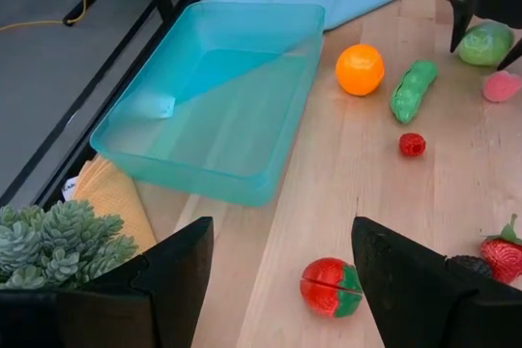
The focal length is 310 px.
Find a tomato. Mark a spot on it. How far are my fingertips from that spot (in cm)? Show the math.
Where the fingertips would meet: pixel (285, 231), depth ≈ 11.0 cm
Tomato: pixel (332, 288), depth ≈ 22.5 cm
Ahead = object depth - fingertip depth = 22.5 - 11.0 = 11.5 cm
Right of the fingertips ≈ 4.5 cm
Down from the fingertips ≈ 6.1 cm
Straight-line distance = √(ahead² + right² + down²) = √(11.5² + 4.5² + 6.1²) = 13.8 cm
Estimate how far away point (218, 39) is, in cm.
45.2
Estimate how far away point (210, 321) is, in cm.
26.1
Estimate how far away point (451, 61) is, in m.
0.379
